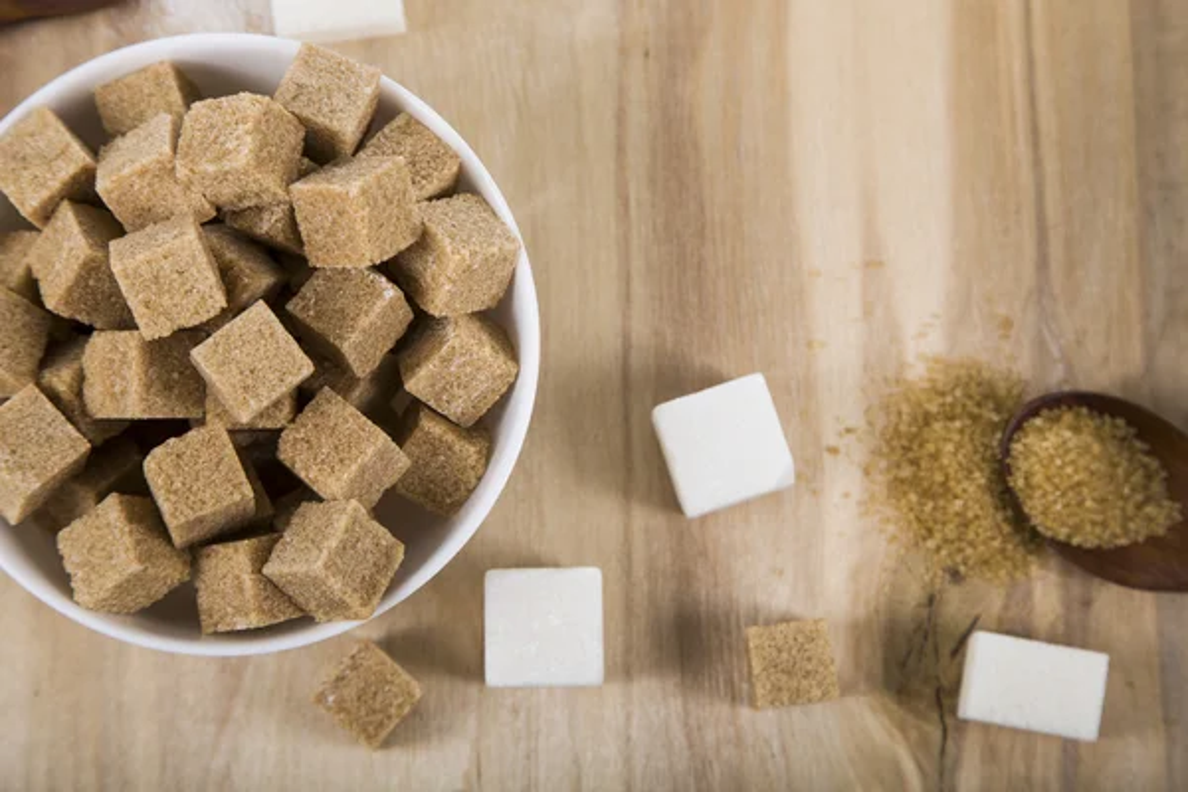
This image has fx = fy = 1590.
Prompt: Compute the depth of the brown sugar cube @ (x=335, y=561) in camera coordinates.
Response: 19.4 centimetres

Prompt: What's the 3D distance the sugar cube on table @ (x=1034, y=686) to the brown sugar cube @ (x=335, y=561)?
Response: 10.4 centimetres

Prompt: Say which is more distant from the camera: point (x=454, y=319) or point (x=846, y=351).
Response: point (x=846, y=351)

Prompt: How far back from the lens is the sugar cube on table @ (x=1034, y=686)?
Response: 22.9 centimetres

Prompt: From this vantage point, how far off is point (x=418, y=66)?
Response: 23.1 centimetres

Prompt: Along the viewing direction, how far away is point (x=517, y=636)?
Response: 22.5 centimetres

